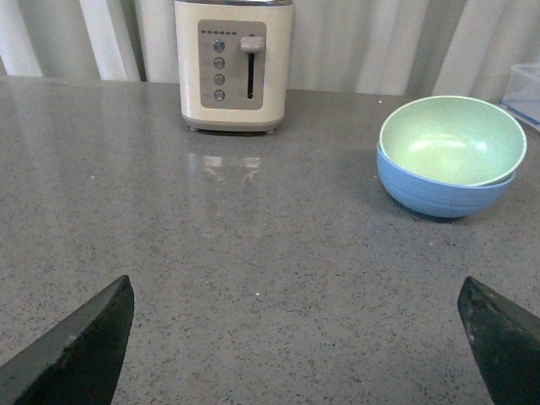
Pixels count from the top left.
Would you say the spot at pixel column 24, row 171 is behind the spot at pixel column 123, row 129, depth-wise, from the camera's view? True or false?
False.

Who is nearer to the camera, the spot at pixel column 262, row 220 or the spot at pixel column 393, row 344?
The spot at pixel column 393, row 344.

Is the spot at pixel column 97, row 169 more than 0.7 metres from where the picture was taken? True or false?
False.

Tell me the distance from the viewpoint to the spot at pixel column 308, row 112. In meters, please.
0.677 metres.

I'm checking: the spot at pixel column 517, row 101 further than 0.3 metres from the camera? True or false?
True.

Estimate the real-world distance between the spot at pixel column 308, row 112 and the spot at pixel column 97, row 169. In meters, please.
0.367 metres.

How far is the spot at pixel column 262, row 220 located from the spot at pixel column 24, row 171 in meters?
0.292 metres.

